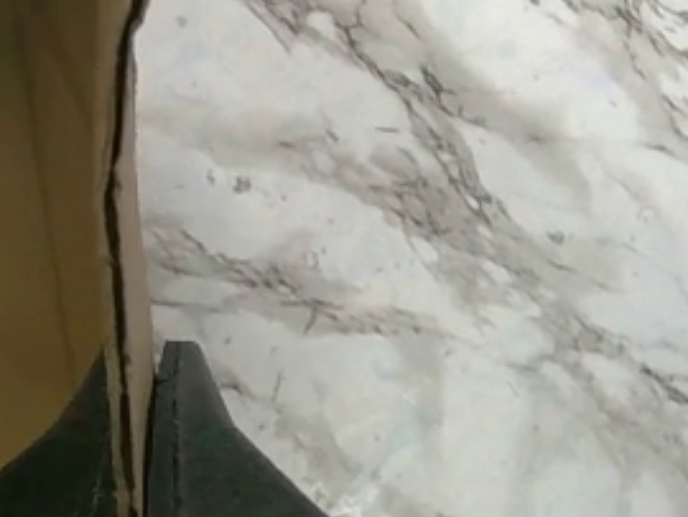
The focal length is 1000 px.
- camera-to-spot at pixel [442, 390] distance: 0.408 metres
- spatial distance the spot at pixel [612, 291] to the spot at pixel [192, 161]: 0.180 metres
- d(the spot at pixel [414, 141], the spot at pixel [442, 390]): 0.103 metres
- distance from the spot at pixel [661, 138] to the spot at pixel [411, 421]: 0.162 metres
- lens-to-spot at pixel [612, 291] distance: 0.428 metres
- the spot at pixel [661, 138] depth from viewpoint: 0.443 metres
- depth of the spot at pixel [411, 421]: 0.404 metres
